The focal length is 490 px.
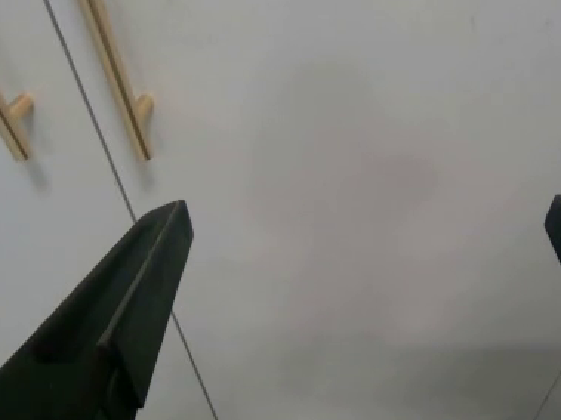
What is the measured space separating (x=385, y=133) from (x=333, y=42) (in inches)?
2.75

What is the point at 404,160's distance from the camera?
32.6 cm

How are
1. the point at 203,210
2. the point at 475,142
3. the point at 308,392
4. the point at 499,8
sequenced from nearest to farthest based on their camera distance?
the point at 499,8 → the point at 475,142 → the point at 203,210 → the point at 308,392

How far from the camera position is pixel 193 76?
30.2cm

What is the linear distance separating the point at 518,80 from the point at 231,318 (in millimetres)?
329

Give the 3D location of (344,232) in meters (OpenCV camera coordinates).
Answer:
(0.051, 0.018, 0.380)

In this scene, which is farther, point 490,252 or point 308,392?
point 308,392

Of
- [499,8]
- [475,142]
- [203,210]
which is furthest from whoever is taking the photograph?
[203,210]

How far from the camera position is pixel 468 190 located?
33.8 centimetres

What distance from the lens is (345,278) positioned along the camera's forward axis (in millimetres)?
418

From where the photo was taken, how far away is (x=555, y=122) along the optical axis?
0.962 feet

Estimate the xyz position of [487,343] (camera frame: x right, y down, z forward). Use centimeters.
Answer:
(21.2, 13.7, 46.7)

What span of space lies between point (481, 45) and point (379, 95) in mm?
65

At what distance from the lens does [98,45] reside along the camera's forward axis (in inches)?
11.03

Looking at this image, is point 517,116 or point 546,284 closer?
point 517,116

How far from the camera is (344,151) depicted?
327 millimetres

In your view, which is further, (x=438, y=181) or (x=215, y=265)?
(x=215, y=265)

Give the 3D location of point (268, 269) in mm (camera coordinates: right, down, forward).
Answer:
(-9, 52, 418)

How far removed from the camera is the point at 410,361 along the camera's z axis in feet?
1.642

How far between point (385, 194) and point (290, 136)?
8.2 centimetres

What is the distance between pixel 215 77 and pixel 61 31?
8.8 centimetres

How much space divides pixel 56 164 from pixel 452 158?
27.7 cm

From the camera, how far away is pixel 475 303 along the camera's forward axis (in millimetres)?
424
